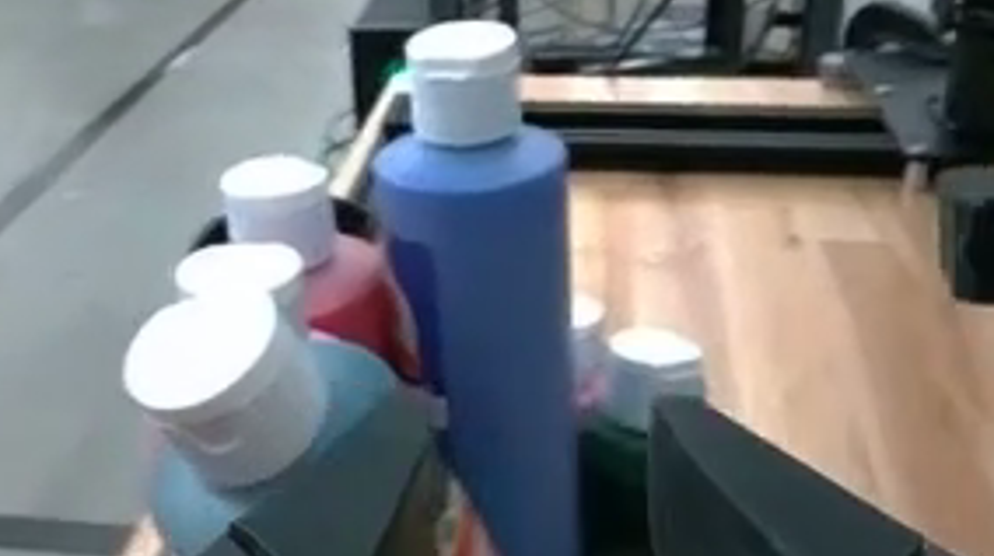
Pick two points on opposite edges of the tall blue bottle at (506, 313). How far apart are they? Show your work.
Physical size ≈ 4.0 cm
Opposite edges: (415, 318), (569, 311)
Apparent size = √((569 − 415)² + (318 − 311)²) = 154 px
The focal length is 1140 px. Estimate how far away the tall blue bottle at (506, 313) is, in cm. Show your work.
Depth = focal length × physical size / apparent size = 1140 × 4.0 / 154 = 29.6 cm
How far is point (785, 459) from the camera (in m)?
0.088
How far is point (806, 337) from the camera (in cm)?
53.7
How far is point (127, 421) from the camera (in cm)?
199.4
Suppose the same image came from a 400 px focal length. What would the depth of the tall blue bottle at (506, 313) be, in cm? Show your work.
Depth = focal length × physical size / apparent size = 400 × 4.0 / 154 = 10.4 cm
